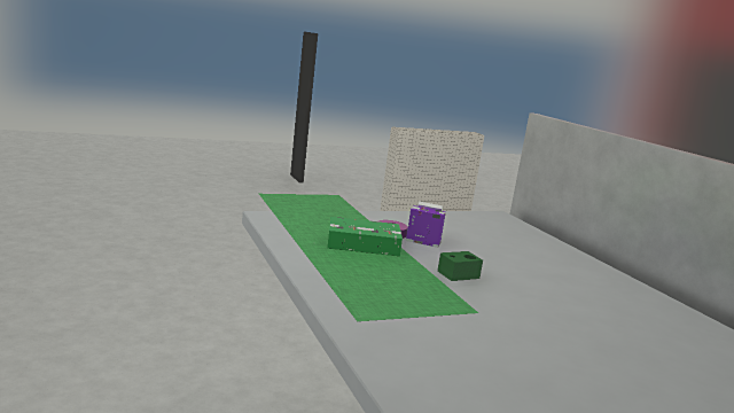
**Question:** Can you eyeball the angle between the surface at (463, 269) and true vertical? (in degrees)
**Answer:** 0°

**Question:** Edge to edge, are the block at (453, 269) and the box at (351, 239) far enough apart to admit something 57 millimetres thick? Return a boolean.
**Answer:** true

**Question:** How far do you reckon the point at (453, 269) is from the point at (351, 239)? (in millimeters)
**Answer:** 199 millimetres

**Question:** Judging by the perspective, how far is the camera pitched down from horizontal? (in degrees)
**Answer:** 16°

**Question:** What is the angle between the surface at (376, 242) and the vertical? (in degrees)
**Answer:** 1°

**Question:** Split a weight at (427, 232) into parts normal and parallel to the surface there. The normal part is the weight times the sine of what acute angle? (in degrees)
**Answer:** 0°

